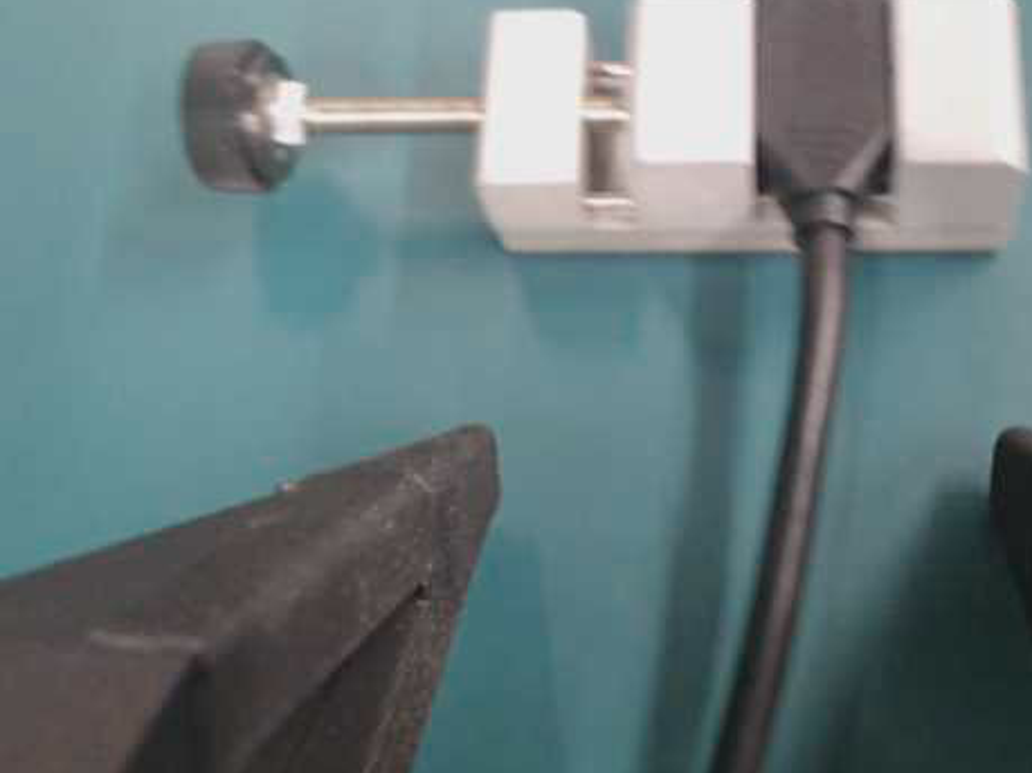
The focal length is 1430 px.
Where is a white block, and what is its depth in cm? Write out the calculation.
Location: (536, 68)
Edges: (532, 237), (535, 12)
Size in pixels = √((535 - 532)² + (237 - 12)²) = 225 px
Actual size ≈ 2.9 cm
Distance = focal length · actual size / size in pixels = 1430 · 2.9 / 225 = 18.4 cm
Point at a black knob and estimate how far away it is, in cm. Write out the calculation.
Location: (232, 75)
Edges: (231, 40), (244, 193)
Size in pixels = √((244 - 231)² + (193 - 40)²) = 154 px
Actual size ≈ 1.9 cm
Distance = focal length · actual size / size in pixels = 1430 · 1.9 / 154 = 17.6 cm
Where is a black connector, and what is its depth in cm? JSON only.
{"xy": [821, 34], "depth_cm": 17.4}
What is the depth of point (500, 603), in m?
0.17
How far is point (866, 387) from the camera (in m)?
0.18
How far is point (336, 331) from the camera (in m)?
0.19
